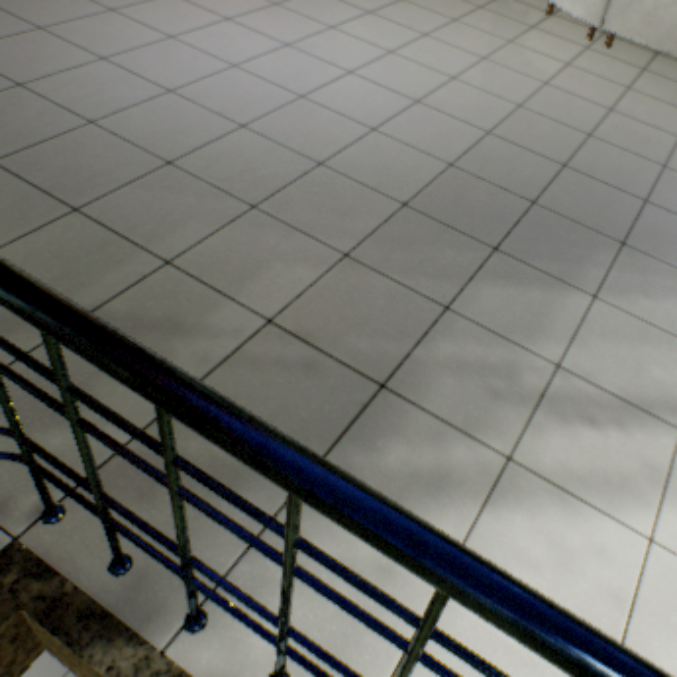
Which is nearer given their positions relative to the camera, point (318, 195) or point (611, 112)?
point (318, 195)

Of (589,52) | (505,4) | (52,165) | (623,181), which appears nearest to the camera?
(52,165)

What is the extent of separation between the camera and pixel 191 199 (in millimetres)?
2871

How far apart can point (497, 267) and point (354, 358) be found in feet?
2.83

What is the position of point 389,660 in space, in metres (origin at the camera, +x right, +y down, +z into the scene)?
(0.15, 0.80, 1.67)

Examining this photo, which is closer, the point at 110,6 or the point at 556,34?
the point at 110,6

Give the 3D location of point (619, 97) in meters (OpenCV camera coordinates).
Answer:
(2.03, -1.75, 4.14)

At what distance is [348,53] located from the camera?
409 cm

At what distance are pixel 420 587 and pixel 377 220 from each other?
1651 millimetres

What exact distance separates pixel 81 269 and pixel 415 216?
4.64ft

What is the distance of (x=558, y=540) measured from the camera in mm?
1902

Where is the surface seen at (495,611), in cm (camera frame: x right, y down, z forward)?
(20, 33, 79)

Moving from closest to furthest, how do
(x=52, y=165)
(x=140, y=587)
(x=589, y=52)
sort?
1. (x=140, y=587)
2. (x=52, y=165)
3. (x=589, y=52)

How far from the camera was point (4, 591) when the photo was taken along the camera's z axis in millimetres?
1755

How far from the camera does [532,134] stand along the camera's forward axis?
3620 mm

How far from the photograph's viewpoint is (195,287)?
2.51 meters

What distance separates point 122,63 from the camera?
365cm

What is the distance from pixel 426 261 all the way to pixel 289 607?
175 centimetres

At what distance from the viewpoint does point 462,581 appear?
81 centimetres

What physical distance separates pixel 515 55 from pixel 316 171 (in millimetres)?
2342

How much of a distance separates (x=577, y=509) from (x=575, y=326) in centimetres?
84

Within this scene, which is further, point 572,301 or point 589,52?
point 589,52

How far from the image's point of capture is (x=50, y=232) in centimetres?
265
